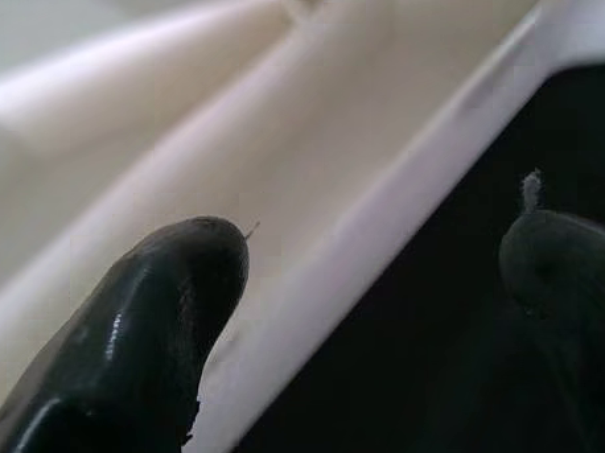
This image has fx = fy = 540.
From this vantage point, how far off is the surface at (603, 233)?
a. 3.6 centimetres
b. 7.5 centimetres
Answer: b
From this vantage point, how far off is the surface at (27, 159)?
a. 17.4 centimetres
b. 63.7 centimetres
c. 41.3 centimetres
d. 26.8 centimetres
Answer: a
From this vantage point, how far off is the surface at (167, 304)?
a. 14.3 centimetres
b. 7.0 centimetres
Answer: b
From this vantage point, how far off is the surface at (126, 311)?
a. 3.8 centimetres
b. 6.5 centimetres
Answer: b
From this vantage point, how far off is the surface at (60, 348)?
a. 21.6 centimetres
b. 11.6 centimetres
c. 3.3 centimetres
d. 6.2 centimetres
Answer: d
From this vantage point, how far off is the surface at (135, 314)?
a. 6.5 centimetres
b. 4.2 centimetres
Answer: a
